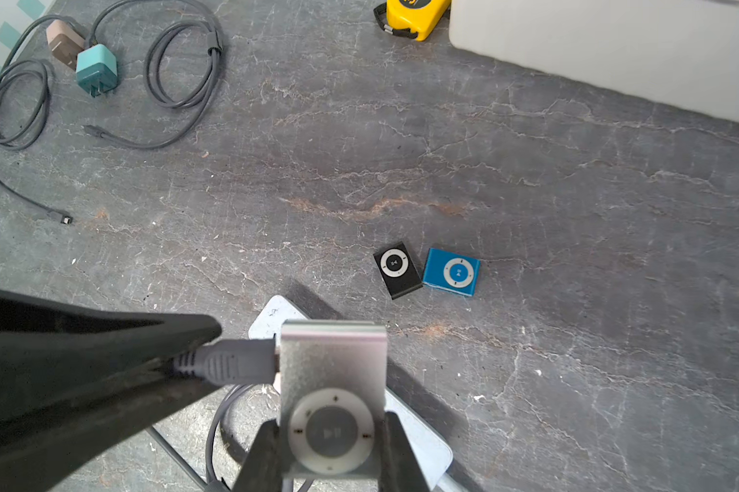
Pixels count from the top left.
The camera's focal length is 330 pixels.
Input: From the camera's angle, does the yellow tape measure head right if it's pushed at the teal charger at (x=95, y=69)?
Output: No
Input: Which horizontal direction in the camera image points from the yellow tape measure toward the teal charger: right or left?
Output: Left
